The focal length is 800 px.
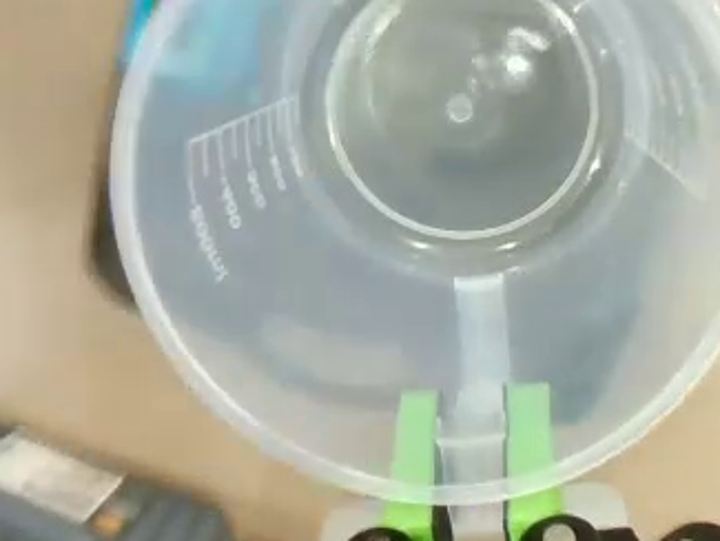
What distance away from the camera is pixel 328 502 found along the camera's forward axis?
1.550ft

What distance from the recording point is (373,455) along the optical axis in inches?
4.91

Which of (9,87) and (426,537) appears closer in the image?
(426,537)

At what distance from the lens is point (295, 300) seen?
0.148m

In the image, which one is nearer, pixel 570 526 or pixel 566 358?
pixel 570 526

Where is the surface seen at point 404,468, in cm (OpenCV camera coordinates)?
(0.7, 3.1, 12.1)

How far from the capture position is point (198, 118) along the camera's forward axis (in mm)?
122

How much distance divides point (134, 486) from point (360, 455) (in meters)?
0.392

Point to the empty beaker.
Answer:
(448, 123)

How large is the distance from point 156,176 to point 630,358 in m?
0.078

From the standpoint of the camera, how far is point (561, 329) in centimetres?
14.8

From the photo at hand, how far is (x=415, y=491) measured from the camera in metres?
0.117

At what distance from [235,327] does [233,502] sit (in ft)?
1.259

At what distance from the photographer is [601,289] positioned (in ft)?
0.482

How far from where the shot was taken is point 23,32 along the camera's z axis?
428 mm

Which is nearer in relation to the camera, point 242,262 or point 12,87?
point 242,262

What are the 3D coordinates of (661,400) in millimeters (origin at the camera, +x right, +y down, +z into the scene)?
(42, 19, 107)
